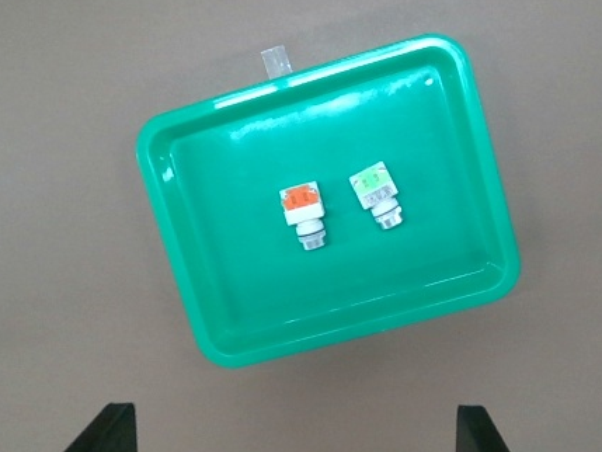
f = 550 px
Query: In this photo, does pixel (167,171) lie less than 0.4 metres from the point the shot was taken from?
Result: No.
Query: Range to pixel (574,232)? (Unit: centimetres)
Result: 52.9
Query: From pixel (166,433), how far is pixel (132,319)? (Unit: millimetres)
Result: 132
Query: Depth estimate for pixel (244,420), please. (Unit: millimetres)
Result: 597
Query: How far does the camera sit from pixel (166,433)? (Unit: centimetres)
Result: 60.8
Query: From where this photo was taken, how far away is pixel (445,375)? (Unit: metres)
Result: 0.565
